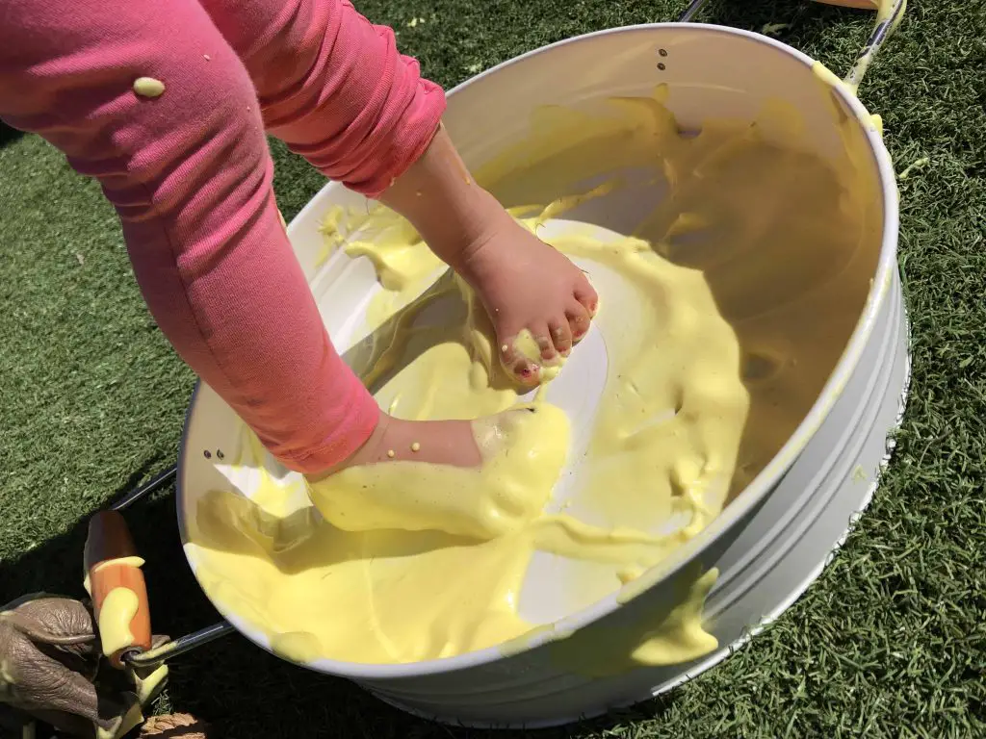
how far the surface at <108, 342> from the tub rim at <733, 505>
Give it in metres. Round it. ~0.78 m.
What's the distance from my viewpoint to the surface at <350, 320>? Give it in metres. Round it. ~1.12 m.
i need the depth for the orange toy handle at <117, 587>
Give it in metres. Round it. ~0.83 m.
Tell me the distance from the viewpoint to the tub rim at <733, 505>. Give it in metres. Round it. ~0.67 m.
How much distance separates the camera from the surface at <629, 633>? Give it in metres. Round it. ~0.71 m.
